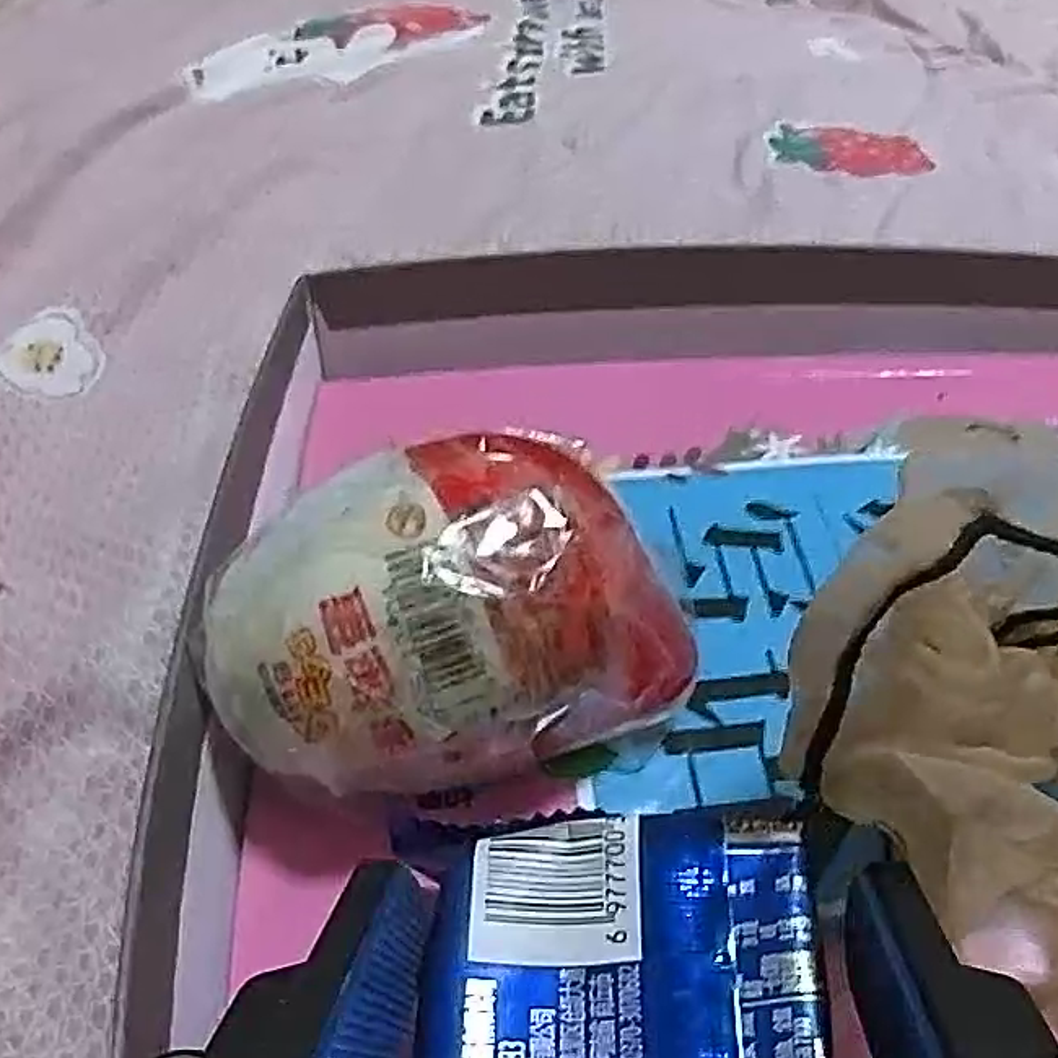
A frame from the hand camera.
> Which side of the blue packet near [627, 1023] is the midpoint between the pink book near [1000, 394] and the blue packet near [627, 1023], left or right?
Right
> If this photo were rotated 180 degrees, which would then sit nearer the bottom edge, the pink book near [1000, 394] or the blue packet near [627, 1023]?
The pink book
> Which way should the camera pan to push the box near [773, 279] further from the centre of the view, left or right?
Left
> If the arm must grab whichever item is horizontally nearer the left edge of the image, which does it take, the blue packet near [627, 1023] or the pink book near [1000, 394]?
The blue packet
> Starting at the camera, which would the arm touch after the longer straight move, the pink book near [1000, 394] or the blue packet near [627, 1023]?
The pink book
> If this photo were placed immediately to the right of another photo, would the box near [773, 279] be closer to the join than to this photo's outer edge?
No
